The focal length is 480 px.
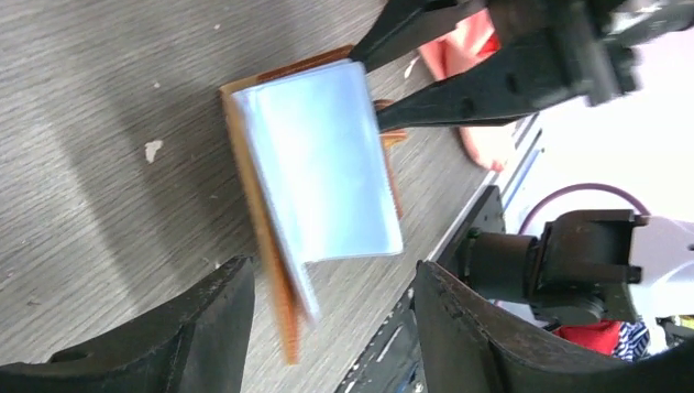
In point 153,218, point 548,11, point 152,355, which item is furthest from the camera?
point 153,218

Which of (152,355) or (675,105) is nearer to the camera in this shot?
(152,355)

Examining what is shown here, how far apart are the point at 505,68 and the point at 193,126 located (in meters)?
0.134

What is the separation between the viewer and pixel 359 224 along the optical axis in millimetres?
235

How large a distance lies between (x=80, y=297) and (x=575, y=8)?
19.1 centimetres

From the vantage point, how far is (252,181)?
0.218m

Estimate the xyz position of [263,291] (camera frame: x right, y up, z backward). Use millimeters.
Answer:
(-45, -51, -252)

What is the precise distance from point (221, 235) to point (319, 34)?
13.4 centimetres

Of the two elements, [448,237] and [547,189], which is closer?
[448,237]

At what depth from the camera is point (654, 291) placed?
0.332m

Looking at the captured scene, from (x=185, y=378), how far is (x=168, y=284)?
0.430ft

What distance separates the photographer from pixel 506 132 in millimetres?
481

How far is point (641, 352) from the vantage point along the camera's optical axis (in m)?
0.784

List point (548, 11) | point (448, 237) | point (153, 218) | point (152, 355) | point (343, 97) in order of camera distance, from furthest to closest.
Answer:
point (448, 237) > point (343, 97) > point (153, 218) > point (548, 11) > point (152, 355)

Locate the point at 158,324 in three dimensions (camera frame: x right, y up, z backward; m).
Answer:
(-0.036, -0.024, -0.089)

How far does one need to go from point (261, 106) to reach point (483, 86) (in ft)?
0.340

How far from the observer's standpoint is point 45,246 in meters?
0.165

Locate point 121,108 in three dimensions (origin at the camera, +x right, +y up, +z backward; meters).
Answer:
(-0.089, 0.035, -0.186)

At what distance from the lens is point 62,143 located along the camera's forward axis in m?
0.169

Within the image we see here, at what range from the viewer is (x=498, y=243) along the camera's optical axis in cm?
42.7

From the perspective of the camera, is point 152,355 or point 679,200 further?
point 679,200

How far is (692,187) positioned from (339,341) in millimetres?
555

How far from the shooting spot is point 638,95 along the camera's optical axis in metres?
0.596
